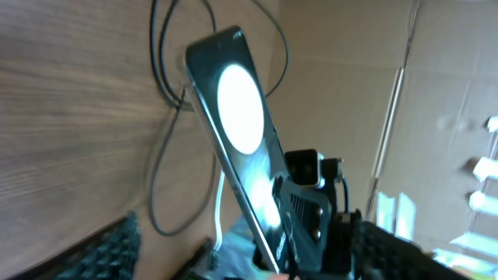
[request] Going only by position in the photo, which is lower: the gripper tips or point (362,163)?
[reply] the gripper tips
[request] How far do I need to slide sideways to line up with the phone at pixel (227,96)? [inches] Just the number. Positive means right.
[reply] -0.5
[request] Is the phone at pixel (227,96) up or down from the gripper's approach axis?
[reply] up
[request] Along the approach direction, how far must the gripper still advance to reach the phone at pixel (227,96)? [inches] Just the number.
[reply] 2.6
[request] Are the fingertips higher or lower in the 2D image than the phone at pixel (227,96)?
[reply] lower
